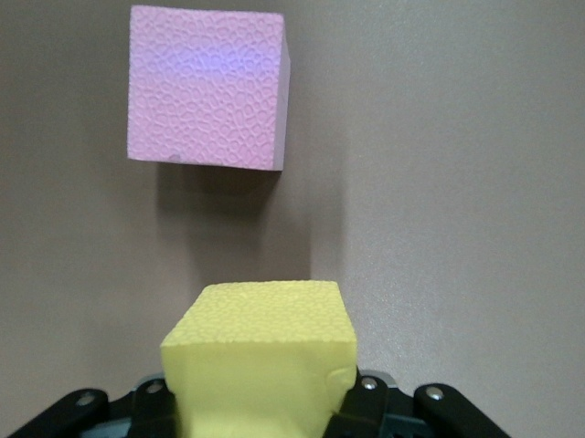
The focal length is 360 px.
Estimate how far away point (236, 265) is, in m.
0.208
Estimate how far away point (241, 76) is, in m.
0.138
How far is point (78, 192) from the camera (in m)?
0.207
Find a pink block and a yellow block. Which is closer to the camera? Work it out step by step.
Pink block: at (210, 70), depth ≈ 13.8 cm
Yellow block: at (259, 358), depth ≈ 11.4 cm
Comparison: 11.4 < 13.8
Answer: yellow block
